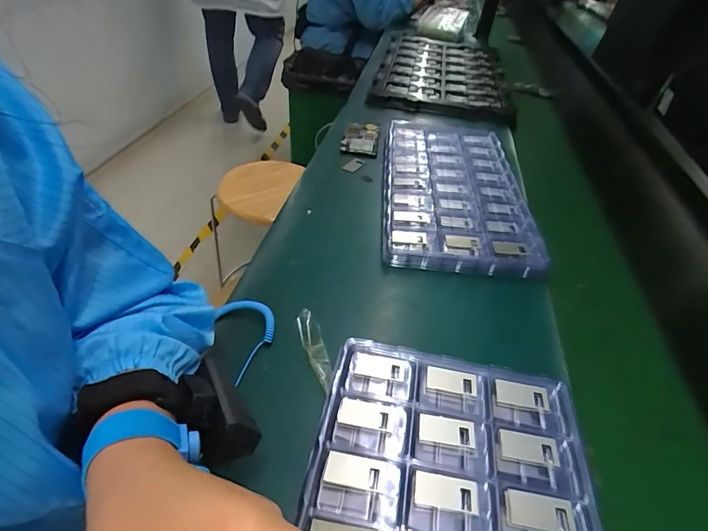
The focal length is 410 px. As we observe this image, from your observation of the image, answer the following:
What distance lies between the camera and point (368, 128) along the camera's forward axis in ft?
2.552

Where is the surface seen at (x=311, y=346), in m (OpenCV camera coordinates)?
(-0.042, 0.080, 0.407)

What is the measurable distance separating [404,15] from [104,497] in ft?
5.072

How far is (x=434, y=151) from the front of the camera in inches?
27.84

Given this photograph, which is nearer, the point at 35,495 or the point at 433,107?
the point at 35,495

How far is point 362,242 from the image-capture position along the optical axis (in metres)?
0.511

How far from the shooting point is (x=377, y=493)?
0.293 metres

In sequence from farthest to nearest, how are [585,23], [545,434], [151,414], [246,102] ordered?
[246,102]
[585,23]
[545,434]
[151,414]

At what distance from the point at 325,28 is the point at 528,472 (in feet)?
5.212

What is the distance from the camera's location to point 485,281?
0.505 metres

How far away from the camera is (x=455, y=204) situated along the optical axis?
1.964 ft

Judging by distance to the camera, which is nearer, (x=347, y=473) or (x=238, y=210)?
(x=347, y=473)

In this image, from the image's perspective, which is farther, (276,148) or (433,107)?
(276,148)

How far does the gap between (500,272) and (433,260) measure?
0.277ft

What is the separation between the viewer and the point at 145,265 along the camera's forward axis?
30.7 cm

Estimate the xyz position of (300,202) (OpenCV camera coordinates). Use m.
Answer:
(-0.078, -0.092, 0.598)

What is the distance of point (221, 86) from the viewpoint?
7.878ft

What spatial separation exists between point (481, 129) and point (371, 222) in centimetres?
38.9

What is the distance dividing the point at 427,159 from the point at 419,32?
0.759m

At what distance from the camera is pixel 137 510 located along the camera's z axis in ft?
0.565

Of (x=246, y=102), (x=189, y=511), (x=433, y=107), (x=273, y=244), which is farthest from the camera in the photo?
(x=246, y=102)

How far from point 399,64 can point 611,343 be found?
851 millimetres

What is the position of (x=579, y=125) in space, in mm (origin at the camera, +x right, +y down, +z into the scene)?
(535, -333, 976)
